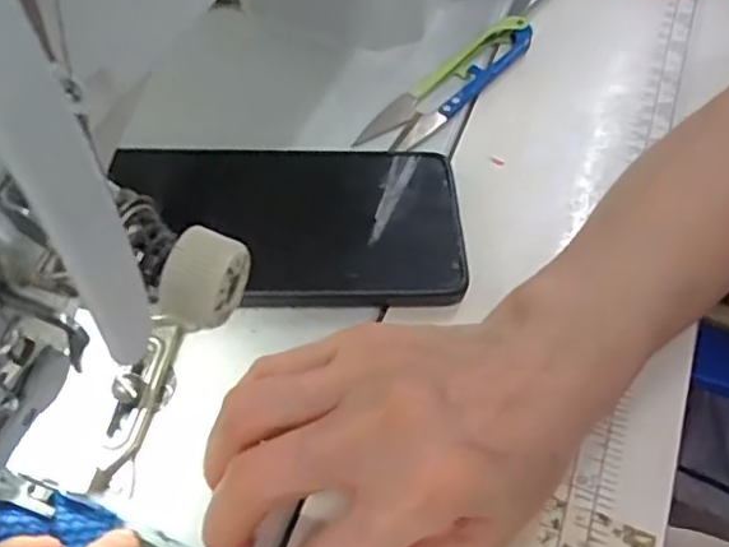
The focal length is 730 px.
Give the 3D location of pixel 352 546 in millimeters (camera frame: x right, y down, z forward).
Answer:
(-3, 78, 206)

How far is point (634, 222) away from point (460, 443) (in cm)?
12.8

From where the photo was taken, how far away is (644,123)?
0.371m

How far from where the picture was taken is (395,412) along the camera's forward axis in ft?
0.697

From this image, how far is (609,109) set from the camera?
1.235 ft

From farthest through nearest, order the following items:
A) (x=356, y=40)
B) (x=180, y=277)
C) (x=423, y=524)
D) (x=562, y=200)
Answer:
(x=356, y=40), (x=562, y=200), (x=423, y=524), (x=180, y=277)

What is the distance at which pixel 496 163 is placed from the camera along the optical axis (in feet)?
1.137

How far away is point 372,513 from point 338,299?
0.107 metres

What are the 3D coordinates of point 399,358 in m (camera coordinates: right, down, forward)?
(0.011, 0.027, 0.229)

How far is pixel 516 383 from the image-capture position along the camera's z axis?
237 mm

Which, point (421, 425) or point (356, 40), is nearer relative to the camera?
point (421, 425)

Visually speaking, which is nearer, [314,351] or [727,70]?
[314,351]

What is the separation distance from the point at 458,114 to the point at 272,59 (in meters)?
0.105

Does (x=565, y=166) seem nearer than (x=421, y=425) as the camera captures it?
No

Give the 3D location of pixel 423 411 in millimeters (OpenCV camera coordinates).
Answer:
(17, 40, 214)

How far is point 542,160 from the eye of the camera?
0.350 metres

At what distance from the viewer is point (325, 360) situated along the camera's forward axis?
0.233m

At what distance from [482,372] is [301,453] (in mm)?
65

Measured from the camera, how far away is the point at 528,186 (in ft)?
1.122

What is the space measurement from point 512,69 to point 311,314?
0.176 m

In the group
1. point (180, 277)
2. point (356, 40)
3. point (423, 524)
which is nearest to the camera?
point (180, 277)

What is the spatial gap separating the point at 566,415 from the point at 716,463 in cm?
57.5

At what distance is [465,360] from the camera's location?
0.781 feet
